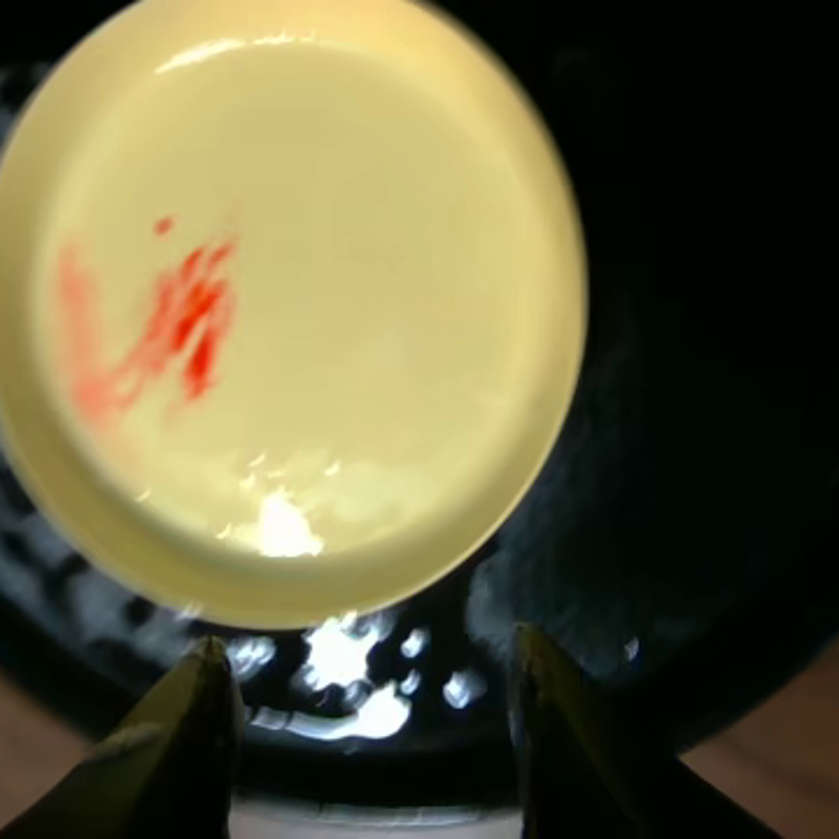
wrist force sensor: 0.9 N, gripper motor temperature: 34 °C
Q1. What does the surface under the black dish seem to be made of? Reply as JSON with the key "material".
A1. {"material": "wood"}

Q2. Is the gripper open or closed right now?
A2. Open

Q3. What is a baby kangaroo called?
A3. A joey

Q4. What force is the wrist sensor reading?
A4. 0.9 N

Q5. On which side, left or right, of the fingers is the black tray at (823,350)?
A5. right

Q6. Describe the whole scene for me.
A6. A round, pale yellow plate with red smears on its left side sits on a larger, shiny black dish. Bright light reflects off both of them, and a brown surface shows at the lower corners. Two dark gripper fingers reach in from the bottom of the view.

